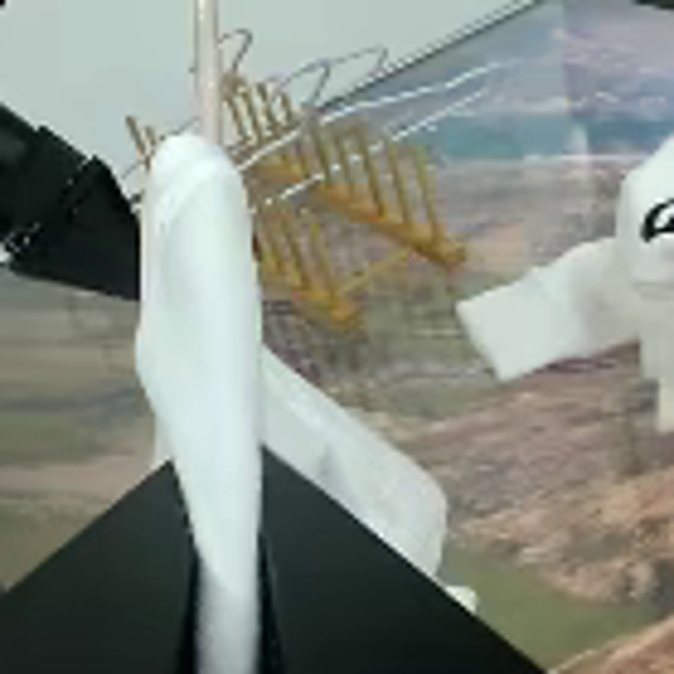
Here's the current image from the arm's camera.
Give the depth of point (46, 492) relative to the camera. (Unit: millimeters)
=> 809 mm
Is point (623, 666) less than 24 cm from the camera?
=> no
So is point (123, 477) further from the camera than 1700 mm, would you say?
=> no
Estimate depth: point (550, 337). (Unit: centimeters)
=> 80.7 cm
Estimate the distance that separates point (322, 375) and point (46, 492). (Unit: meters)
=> 0.225 m
